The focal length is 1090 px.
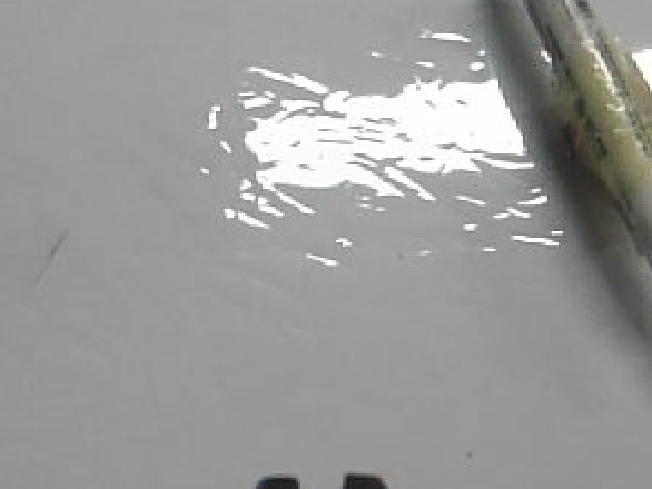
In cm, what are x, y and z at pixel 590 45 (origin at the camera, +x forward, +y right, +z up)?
(28.4, 6.8, 5.1)

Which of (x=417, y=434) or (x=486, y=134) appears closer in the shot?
(x=417, y=434)

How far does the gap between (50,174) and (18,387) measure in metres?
0.06

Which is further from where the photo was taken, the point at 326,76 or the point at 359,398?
the point at 326,76

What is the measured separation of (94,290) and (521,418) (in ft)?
0.35

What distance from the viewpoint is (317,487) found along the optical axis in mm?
250

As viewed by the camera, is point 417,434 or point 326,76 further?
point 326,76

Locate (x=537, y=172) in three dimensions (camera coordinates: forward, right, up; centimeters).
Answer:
(28.7, 5.5, 1.9)

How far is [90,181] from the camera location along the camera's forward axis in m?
0.28

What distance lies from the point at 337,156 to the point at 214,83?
0.04 meters

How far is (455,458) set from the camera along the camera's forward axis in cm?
25.3

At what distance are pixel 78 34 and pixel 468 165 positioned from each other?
4.30 inches

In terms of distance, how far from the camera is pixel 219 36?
0.29 metres

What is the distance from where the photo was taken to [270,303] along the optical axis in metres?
0.27

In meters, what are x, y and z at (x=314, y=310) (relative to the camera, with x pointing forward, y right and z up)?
(0.265, -0.003, -0.016)

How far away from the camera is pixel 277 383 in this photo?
0.847ft

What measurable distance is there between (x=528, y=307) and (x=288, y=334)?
5.9cm

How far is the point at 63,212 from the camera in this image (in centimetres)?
27.3

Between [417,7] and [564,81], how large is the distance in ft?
0.15

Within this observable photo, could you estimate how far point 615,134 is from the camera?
278 millimetres

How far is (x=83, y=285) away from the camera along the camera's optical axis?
26.5 cm
